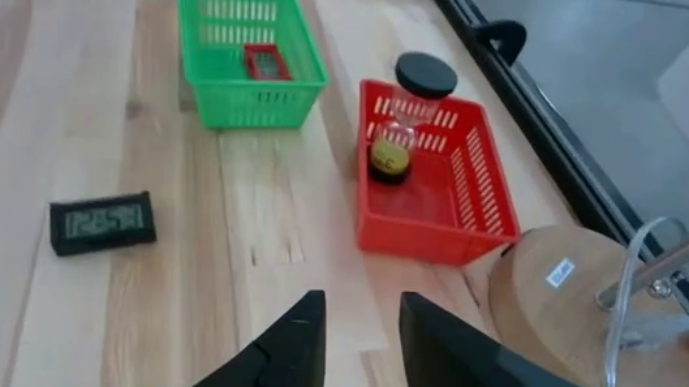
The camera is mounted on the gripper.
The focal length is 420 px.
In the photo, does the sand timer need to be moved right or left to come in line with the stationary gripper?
left
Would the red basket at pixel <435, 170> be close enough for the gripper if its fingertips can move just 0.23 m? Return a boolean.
false
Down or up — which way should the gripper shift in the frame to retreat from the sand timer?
down
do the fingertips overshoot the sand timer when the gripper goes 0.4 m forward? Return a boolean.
true
